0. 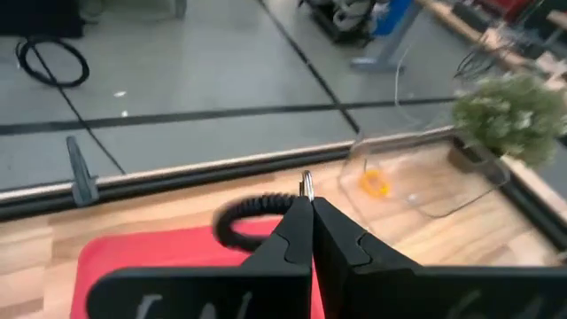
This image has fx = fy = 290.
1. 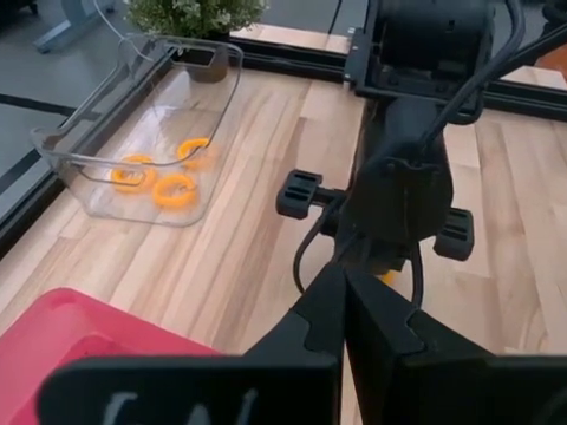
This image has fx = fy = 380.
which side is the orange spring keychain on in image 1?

left

